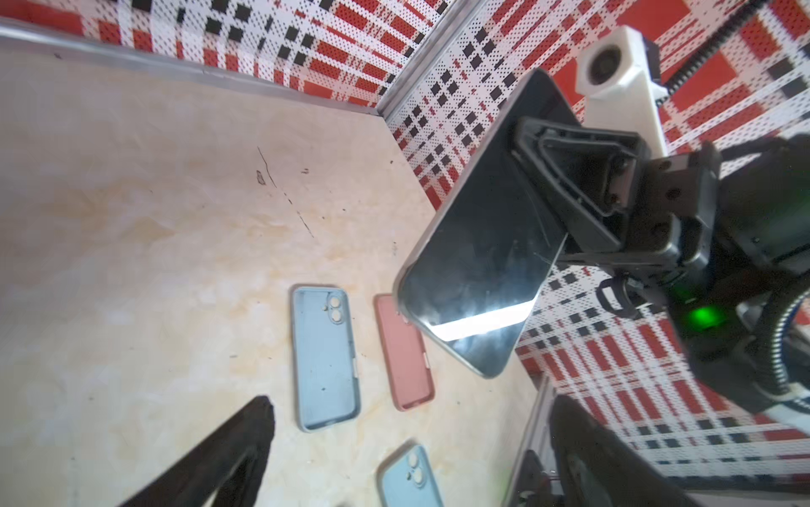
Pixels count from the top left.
Prompt: How far must the end effector move forward until its tips are level with the grey-blue phone case @ x=406, y=481?
Response: 12.6 centimetres

Prompt: To aim at the grey-blue phone case @ x=406, y=481, where should the TCP go, across and up or down?
Response: 0.3 centimetres left, 29.1 centimetres down

